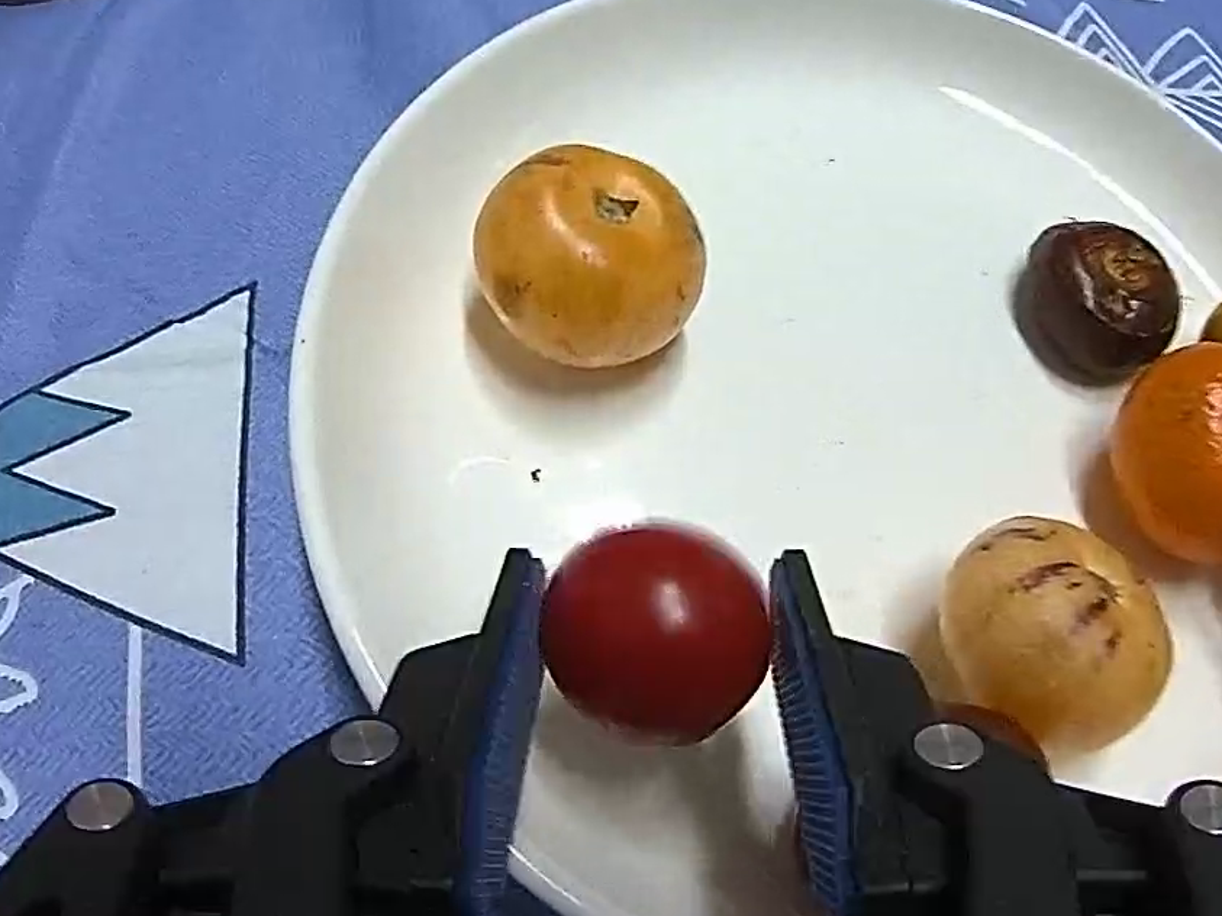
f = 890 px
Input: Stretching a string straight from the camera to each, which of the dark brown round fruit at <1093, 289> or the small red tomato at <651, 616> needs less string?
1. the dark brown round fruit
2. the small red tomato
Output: 2
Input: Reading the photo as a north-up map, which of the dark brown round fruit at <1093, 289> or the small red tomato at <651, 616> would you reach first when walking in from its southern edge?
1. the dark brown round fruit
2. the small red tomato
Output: 2
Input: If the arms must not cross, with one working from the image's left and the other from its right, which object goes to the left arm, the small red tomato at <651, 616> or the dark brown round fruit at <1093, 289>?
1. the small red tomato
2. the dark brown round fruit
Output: 1
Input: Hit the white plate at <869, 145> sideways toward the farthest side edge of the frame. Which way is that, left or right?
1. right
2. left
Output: 2
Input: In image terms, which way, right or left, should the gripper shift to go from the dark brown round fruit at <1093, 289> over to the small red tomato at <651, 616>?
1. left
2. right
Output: 1
